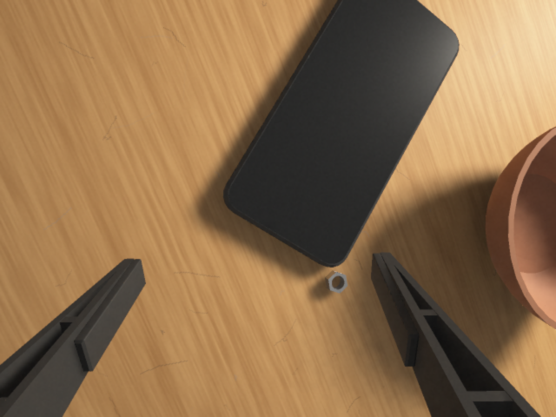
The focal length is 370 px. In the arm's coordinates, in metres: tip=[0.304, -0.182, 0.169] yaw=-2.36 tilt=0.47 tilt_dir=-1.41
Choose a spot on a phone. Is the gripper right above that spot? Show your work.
Phone: pixel (342, 125)
Going straight down, the gripper lands at: (228, 244)
Gap right in the picture ≈ 0.058 m
Gap up in the picture ≈ 0.057 m
Picture right, in the arm's axes = (cos(yaw), sin(yaw)) = (cos(-2.36), sin(-2.36)) = (-0.710, -0.704)
Picture up, in the arm's axes = (-sin(yaw), cos(yaw)) = (0.704, -0.710)
Move = gap right * picture right + gap up * picture up = 0.058 * (-0.710, -0.704) + 0.057 * (0.704, -0.710) = (-0.001, -0.081) m
Target = tip + move = (0.304, -0.182) + (-0.001, -0.081) = (0.303, -0.263) m
Distance to move = sqrt((-0.001)^2 + (-0.081)^2) = 0.081 m
Lined up (within 0.02 m)? 0.081 >= 0.02, so no
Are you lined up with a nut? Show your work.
Nut: pixel (341, 284)
Going straight down, the gripper lands at: (228, 244)
Gap right in the picture ≈ 0.057 m
Gap up in the picture ≈ -0.023 m
Picture right, in the arm's axes = (cos(yaw), sin(yaw)) = (cos(-2.36), sin(-2.36)) = (-0.710, -0.704)
Picture up, in the arm's axes = (-sin(yaw), cos(yaw)) = (0.704, -0.710)
Move = gap right * picture right + gap up * picture up = 0.057 * (-0.710, -0.704) + (-0.023) * (0.704, -0.710) = (-0.057, -0.024) m
Target = tip + move = (0.304, -0.182) + (-0.057, -0.024) = (0.247, -0.206) m
Distance to move = sqrt((-0.057)^2 + (-0.024)^2) = 0.062 m
Lined up (within 0.02 m)? 0.062 >= 0.02, so no
